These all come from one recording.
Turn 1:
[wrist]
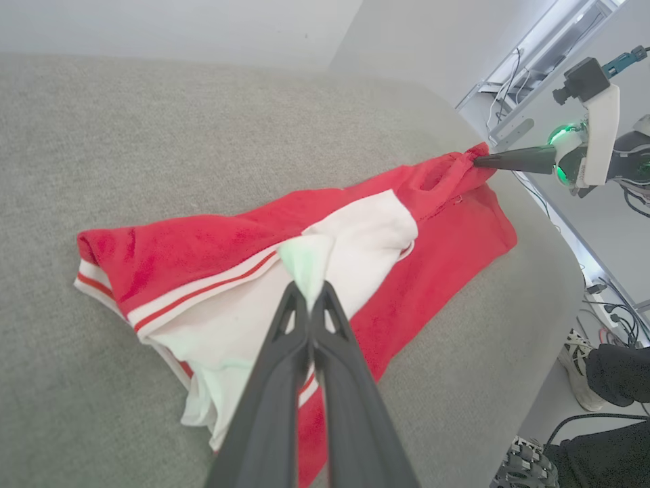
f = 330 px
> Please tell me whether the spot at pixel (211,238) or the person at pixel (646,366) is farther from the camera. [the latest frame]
the person at pixel (646,366)
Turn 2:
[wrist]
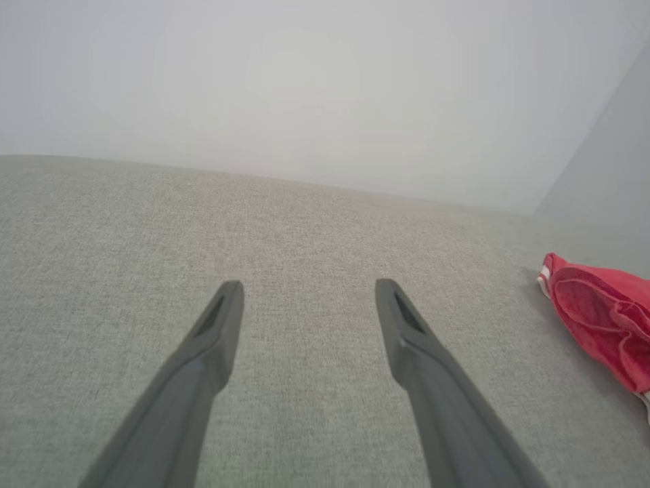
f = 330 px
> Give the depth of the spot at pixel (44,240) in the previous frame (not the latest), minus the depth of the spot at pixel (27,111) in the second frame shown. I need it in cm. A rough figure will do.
-31 cm
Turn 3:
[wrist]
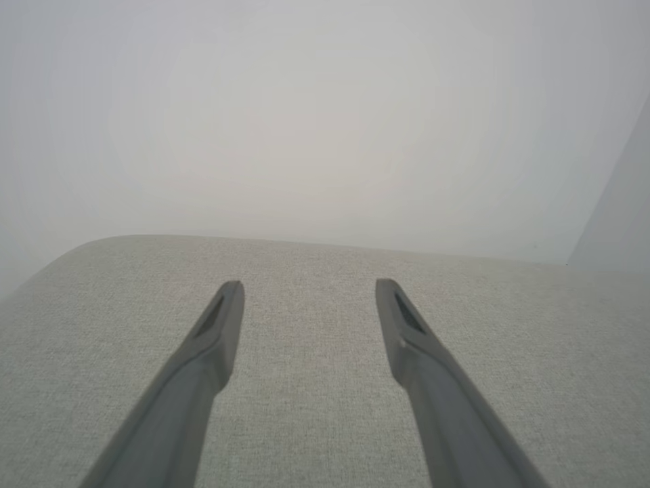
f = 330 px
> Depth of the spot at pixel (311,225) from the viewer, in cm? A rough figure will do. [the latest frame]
71 cm
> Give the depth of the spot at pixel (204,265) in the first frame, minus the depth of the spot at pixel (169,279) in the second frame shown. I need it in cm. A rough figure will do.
-3 cm
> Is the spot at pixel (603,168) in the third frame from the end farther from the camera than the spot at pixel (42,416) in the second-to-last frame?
yes
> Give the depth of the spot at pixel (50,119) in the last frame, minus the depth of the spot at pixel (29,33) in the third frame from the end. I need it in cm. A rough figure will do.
21 cm
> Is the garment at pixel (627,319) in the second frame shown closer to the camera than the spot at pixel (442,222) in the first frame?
yes
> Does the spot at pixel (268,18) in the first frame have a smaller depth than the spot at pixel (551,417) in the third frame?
no
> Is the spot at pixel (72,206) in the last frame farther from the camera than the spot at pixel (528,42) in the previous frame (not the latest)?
yes
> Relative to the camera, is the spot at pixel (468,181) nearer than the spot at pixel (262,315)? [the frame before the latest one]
no
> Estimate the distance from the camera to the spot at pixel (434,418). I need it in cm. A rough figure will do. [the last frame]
6 cm
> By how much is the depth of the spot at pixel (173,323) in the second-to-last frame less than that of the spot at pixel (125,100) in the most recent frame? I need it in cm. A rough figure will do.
40 cm
